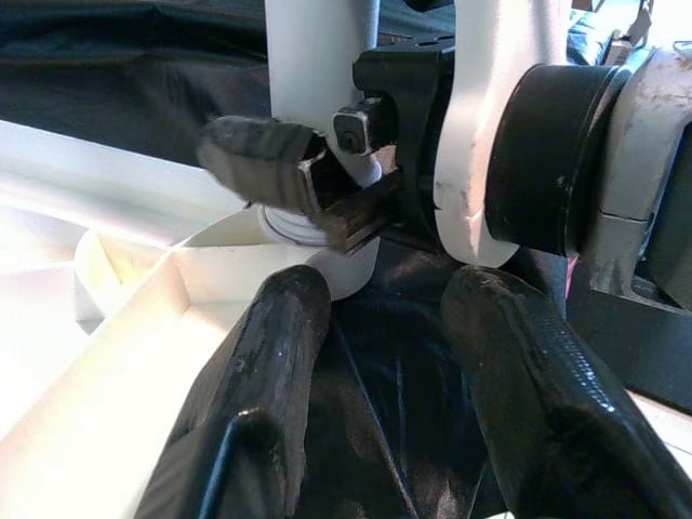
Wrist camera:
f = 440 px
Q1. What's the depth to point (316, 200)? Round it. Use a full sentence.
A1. In camera coordinates, point (316, 200) has a depth of 0.11 m.

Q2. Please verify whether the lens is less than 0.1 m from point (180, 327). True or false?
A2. False.

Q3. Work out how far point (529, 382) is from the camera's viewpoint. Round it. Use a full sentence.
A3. The estimated depth of point (529, 382) from the camera is 0.06 m.

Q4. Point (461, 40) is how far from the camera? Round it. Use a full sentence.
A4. Looking through the camera, point (461, 40) is about 0.09 m away.

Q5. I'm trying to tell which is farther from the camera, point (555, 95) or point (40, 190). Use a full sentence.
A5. Given point (555, 95) and point (40, 190), the farther one from the lens is point (40, 190).

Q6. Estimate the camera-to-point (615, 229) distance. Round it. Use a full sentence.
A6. The camera is separated from point (615, 229) by 0.08 m.

